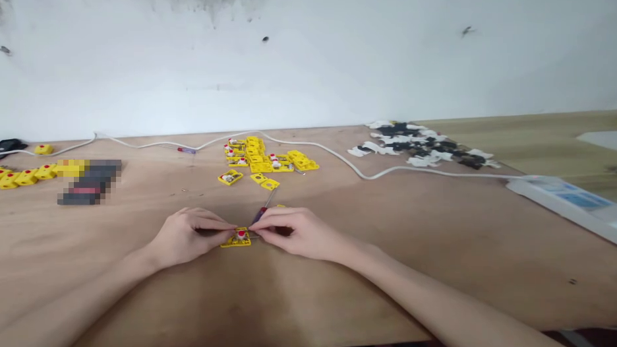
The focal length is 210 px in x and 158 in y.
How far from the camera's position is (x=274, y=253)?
334mm

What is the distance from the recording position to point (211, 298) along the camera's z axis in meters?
0.26

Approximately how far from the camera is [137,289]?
0.22 metres

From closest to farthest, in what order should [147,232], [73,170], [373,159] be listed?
1. [147,232]
2. [73,170]
3. [373,159]

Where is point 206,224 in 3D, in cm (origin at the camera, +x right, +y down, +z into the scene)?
(-14.1, 10.2, 28.5)

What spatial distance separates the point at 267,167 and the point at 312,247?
0.26m

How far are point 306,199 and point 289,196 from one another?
31mm

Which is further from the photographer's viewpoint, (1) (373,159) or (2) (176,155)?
(1) (373,159)

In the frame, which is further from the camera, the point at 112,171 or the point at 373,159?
the point at 373,159

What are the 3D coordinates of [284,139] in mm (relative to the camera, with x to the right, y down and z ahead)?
(-64, -130, 633)

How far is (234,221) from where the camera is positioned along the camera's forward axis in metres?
0.35

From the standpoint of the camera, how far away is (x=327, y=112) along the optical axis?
0.70m

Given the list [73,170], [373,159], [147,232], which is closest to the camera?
[147,232]

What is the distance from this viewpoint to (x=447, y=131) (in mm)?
848

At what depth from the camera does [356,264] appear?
0.31 metres

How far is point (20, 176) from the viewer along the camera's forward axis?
0.26 meters

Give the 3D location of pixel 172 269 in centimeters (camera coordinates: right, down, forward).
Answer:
(-18.4, 18.8, 26.1)

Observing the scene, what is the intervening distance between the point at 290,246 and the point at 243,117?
48.1 cm

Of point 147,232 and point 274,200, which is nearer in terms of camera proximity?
point 147,232

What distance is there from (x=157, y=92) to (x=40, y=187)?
413mm

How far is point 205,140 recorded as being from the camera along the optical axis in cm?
53.7

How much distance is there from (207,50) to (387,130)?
606 mm

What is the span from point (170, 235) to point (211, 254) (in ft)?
0.27
